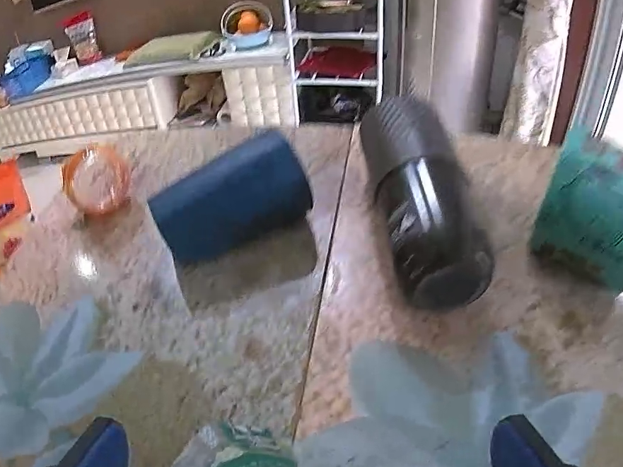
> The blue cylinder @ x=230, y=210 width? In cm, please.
7.3
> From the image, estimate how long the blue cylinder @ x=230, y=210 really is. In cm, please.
11.6
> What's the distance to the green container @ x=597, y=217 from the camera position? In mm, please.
245
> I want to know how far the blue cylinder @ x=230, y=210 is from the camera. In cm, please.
31.2
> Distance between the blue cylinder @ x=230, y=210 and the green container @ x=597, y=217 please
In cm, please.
26.2
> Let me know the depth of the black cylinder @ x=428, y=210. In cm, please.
26.2
